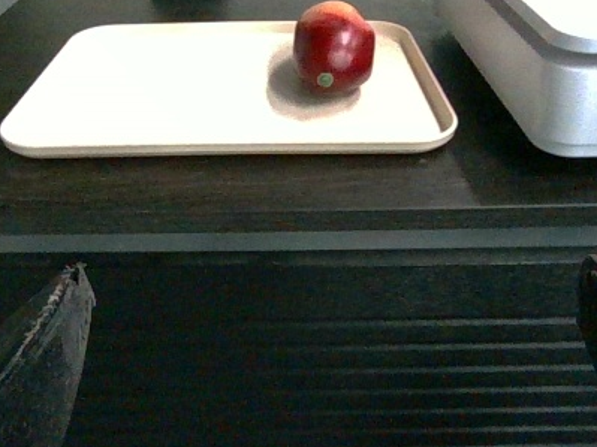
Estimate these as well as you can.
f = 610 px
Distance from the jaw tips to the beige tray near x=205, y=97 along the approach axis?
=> 13.5 inches
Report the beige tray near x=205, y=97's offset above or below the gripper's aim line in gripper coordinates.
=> 5.1 inches down
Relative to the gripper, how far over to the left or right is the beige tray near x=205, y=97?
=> 2.4 inches left
